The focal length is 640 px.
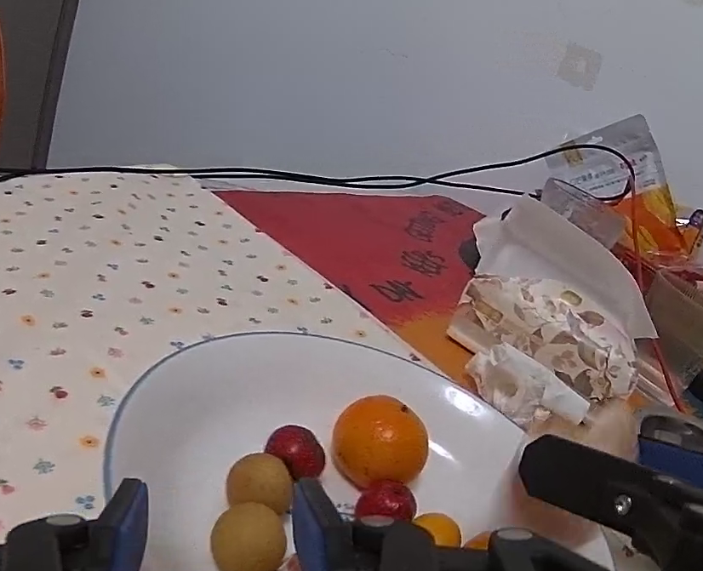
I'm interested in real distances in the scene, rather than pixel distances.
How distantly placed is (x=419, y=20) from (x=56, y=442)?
2.873ft

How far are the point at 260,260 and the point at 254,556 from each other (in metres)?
0.286

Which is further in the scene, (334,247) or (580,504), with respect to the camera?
(334,247)

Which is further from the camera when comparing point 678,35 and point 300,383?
point 678,35

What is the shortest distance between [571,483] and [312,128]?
982 millimetres

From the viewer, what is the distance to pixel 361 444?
0.839 feet

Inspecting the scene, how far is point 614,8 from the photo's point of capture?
741 mm

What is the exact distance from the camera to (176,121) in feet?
4.237

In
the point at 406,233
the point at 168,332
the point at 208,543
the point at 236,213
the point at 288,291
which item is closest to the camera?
the point at 208,543

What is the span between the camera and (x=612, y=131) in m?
0.709

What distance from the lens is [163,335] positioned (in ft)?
1.063

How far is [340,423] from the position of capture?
0.870ft

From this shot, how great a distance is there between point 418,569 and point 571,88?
0.830 meters

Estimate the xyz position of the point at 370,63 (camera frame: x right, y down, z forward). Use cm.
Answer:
(4.1, -36.0, 99.1)

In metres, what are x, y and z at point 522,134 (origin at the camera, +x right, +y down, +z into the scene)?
(0.245, -0.212, 0.851)

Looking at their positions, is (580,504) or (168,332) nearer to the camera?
(580,504)

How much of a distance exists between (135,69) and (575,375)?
1282 millimetres

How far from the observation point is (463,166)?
0.914 metres

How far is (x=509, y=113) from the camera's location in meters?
0.859

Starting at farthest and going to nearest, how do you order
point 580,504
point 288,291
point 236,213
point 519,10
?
point 519,10 > point 236,213 > point 288,291 > point 580,504

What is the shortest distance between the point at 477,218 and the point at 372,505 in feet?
2.161

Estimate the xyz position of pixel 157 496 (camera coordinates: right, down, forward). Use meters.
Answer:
(-0.063, 0.071, 0.196)

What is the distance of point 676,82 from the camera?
0.708 m
